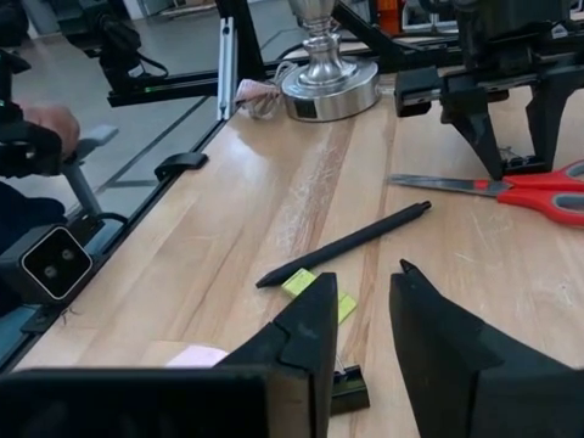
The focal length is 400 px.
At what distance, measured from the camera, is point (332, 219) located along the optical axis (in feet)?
1.055

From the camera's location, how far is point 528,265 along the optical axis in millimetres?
236

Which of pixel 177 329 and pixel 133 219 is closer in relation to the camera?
pixel 177 329

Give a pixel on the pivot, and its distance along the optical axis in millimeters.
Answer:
[495, 184], 297 millimeters

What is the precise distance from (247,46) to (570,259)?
0.514m

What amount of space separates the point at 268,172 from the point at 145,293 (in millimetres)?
171

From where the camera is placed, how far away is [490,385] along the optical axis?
0.170ft

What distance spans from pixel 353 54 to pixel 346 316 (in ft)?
1.489

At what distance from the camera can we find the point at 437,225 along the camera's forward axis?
0.939ft

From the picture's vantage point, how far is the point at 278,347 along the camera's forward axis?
0.213ft

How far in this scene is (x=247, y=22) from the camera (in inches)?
22.72

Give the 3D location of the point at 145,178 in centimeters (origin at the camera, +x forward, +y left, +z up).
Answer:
(227.3, 81.2, 22.7)

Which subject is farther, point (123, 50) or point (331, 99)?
point (123, 50)

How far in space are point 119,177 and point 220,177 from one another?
2158 millimetres

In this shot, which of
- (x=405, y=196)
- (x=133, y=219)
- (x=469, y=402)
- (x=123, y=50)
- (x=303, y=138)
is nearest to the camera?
(x=469, y=402)

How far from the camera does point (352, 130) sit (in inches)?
17.30

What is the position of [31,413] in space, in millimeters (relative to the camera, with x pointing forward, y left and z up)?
(38, 24, -18)

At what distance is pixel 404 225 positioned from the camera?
29.5cm
